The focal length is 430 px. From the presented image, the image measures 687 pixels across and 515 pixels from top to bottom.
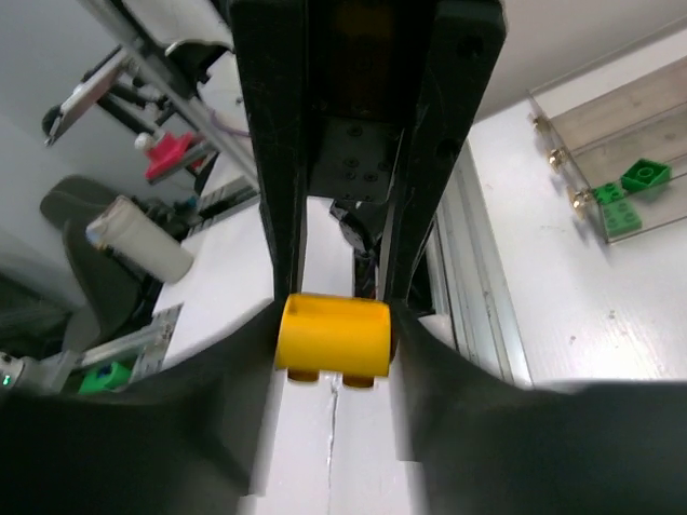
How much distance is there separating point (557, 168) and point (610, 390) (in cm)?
51.8

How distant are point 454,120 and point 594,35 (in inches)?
25.46

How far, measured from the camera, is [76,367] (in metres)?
0.856

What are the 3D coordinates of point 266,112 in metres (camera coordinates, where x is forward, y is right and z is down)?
(0.135, -0.025, -0.046)

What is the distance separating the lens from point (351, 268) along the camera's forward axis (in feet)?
2.038

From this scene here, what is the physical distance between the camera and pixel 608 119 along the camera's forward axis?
524 millimetres

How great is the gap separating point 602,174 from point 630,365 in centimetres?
23.5

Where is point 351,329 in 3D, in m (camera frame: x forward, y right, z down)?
(0.120, 0.002, 0.020)

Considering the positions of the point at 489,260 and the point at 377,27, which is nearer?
the point at 377,27

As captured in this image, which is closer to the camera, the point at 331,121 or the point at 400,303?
the point at 400,303

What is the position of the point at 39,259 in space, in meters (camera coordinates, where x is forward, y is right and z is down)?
(2.500, -1.784, 0.012)

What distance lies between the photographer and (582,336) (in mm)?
384

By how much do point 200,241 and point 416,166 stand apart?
0.876 meters

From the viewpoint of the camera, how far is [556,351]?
1.275 ft

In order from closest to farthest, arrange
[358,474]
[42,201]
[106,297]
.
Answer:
1. [358,474]
2. [106,297]
3. [42,201]

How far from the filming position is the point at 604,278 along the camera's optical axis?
1.331 feet

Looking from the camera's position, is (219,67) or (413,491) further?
(219,67)

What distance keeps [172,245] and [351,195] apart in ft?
2.485

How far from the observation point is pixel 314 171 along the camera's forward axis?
0.186 m

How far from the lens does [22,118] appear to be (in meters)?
2.263

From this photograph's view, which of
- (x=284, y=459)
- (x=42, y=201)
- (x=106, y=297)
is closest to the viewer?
(x=284, y=459)

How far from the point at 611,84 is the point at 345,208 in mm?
415

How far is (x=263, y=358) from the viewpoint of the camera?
4.28 inches
